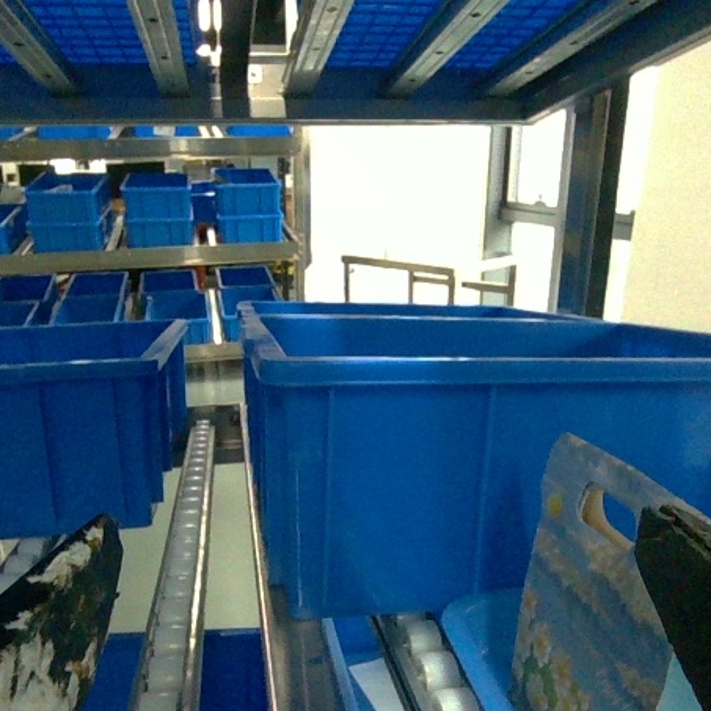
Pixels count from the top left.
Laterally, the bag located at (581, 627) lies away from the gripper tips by 10.2 cm right.
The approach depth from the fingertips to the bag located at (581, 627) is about 11.2 cm.
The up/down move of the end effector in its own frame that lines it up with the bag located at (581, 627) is 16.5 cm down.
